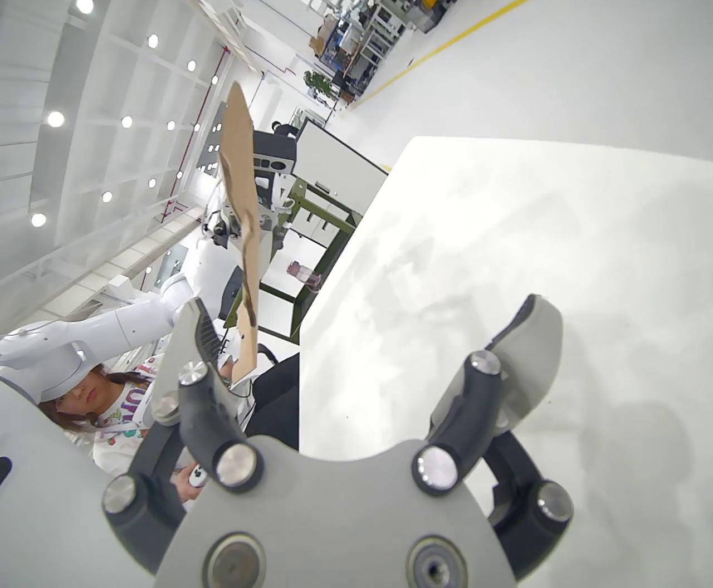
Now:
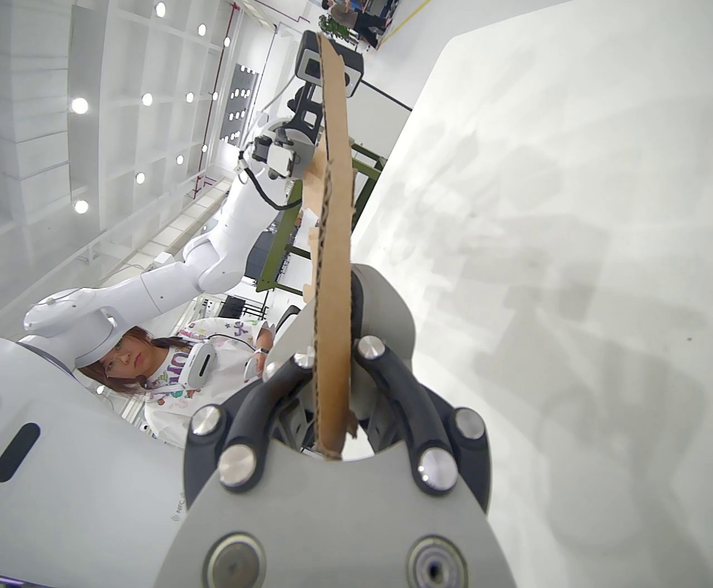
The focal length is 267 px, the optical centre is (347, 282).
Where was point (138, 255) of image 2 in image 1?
[91, 276]
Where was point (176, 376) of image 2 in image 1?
[130, 414]
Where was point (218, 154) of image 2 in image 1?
[192, 181]
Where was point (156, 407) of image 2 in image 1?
[106, 447]
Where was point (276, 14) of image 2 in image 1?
[265, 62]
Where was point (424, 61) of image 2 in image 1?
[396, 126]
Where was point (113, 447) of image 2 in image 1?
[78, 484]
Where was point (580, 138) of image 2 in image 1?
[490, 252]
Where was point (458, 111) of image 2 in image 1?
[414, 202]
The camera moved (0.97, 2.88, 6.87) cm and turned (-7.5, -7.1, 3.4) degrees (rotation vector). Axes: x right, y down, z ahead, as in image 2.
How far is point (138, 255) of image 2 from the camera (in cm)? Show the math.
In image 1: (91, 276)
Lens distortion: too large to triangulate
Estimated depth ≈ 548.1 cm
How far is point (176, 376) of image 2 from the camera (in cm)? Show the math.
In image 1: (130, 414)
Lens distortion: too large to triangulate
Estimated depth ≈ 84.0 cm
